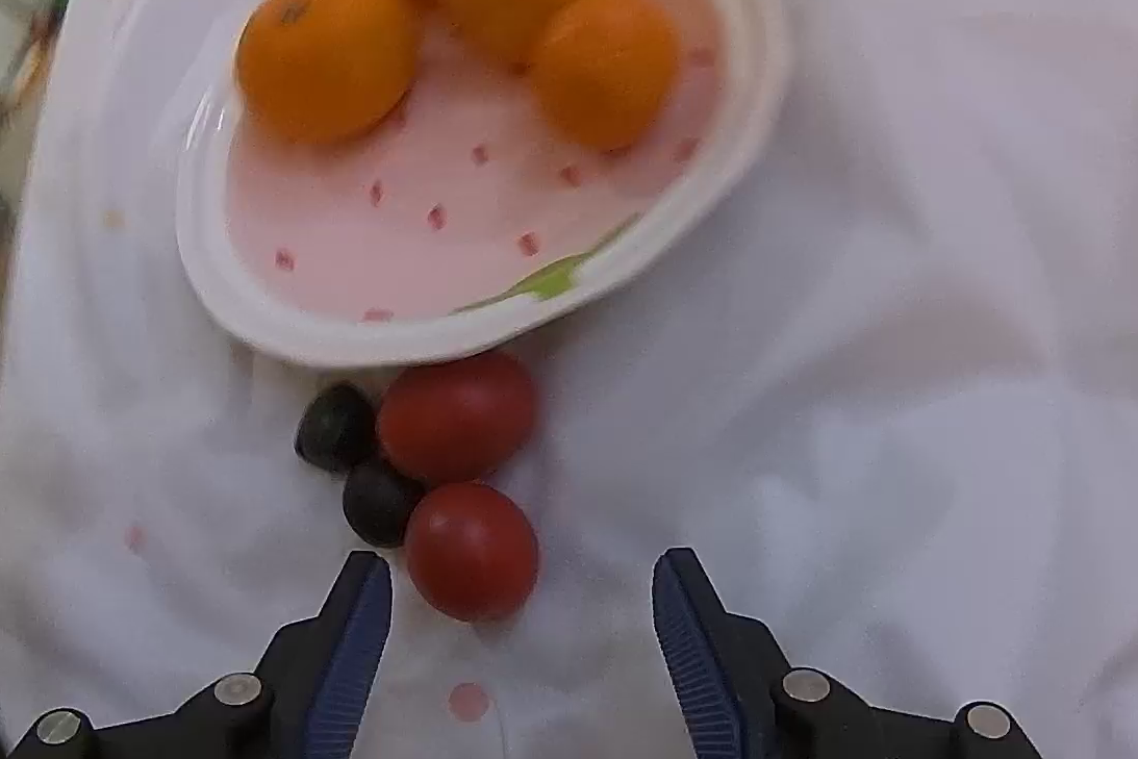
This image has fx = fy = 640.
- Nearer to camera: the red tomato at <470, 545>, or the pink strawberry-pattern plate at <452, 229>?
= red tomato
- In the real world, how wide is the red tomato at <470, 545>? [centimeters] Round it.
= 3
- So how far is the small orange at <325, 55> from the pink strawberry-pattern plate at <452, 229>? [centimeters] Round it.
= 7
